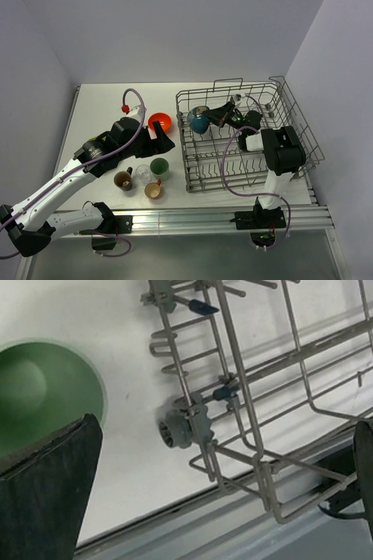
Say whether the pale green cup @ (31, 397) is less than 0.18 metres from the pincer tips. Return a boolean.
false
